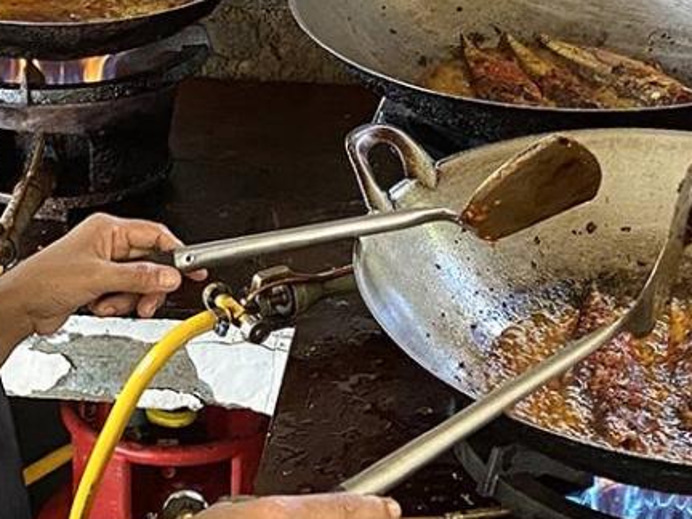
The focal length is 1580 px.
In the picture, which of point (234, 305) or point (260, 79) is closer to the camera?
point (234, 305)

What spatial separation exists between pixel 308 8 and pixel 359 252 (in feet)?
2.34

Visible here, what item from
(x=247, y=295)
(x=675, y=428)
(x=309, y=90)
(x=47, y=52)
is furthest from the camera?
(x=309, y=90)

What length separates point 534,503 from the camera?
1.61m

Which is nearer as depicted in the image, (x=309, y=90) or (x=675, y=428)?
(x=675, y=428)

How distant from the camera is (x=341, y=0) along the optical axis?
2515mm

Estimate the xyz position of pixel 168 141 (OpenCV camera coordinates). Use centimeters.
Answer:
(-32, -21, 284)

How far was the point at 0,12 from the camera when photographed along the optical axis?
8.61 feet

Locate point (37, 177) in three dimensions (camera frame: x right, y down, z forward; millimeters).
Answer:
(-491, -131, 2511)

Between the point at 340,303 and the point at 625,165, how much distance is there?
1.85ft

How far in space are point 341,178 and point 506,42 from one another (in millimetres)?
408

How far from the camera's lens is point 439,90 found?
7.97ft

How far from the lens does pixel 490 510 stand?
1.79 m

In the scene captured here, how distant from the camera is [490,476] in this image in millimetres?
1634

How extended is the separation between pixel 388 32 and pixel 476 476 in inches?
43.4

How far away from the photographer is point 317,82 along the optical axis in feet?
10.8

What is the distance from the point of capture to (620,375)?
71.3 inches

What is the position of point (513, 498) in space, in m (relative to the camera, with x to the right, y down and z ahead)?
(0.17, 0.24, 1.62)

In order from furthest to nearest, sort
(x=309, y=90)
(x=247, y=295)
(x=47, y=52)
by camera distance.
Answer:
(x=309, y=90), (x=47, y=52), (x=247, y=295)

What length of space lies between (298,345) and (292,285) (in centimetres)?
22

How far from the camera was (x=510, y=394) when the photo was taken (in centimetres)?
147

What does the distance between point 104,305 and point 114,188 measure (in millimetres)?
661

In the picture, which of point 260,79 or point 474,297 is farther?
point 260,79
